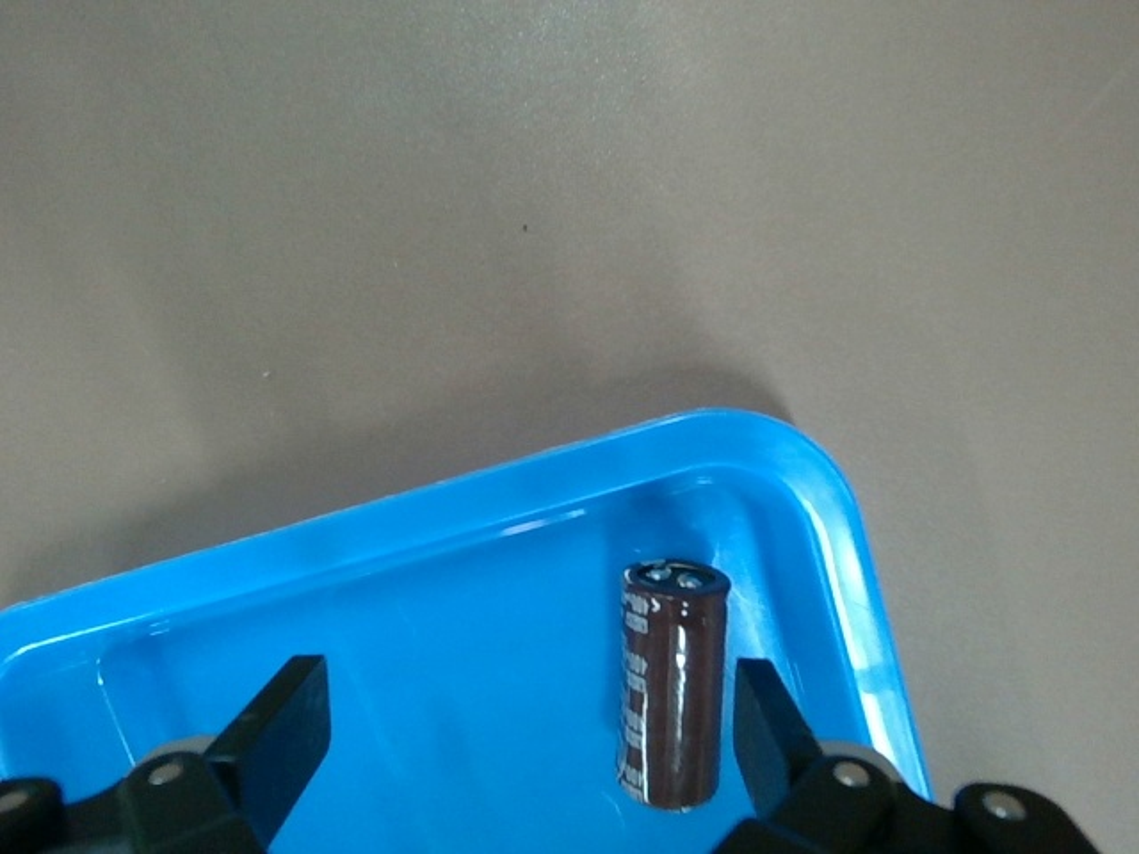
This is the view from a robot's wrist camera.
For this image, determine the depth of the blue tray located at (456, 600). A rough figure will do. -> 21 cm
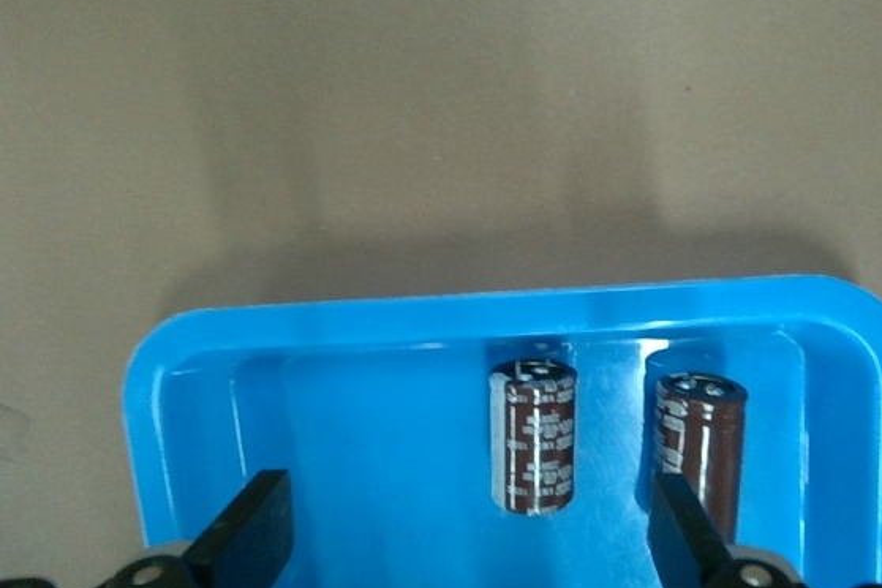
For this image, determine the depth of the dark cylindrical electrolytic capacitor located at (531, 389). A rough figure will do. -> 20 cm
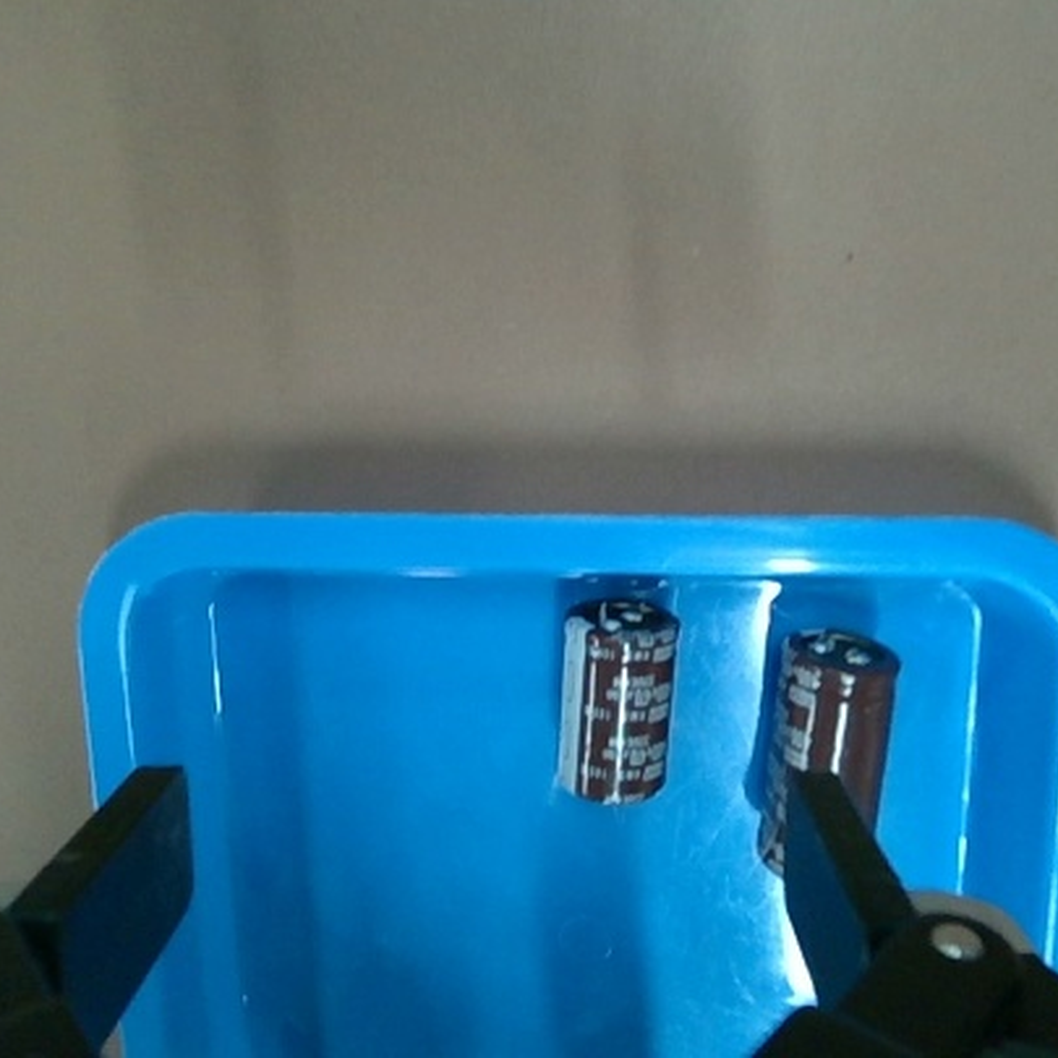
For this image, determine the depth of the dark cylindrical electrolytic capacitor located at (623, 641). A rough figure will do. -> 25 cm
